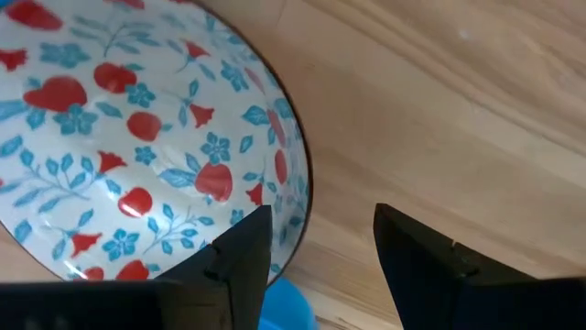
### The bowl near (137,137) — depth? In centimetres, please.
13.6

### What translation, sideways and vertical only, points the jaws at the bowl near (137,137)? In centimetres, please.
left 8.4, up 2.0

